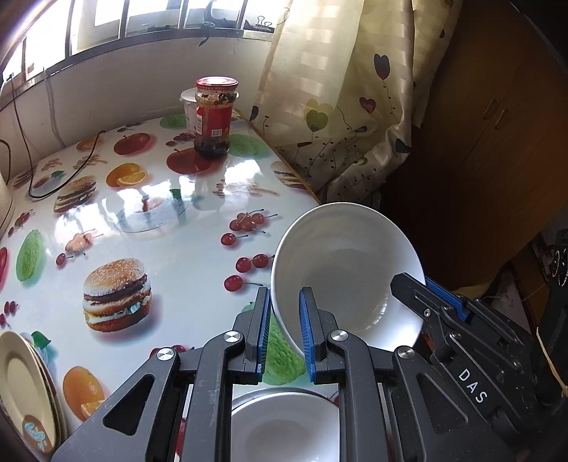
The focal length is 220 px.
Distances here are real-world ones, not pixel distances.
Distance (the spot at (345, 263), the spot at (220, 111)): 28.5 cm
the spot at (266, 367) depth from viewpoint: 18.5 cm
depth of the spot at (436, 135): 61.6 cm
camera range to the spot at (345, 263): 15.6 cm
the spot at (220, 111) z-depth: 28.4 cm
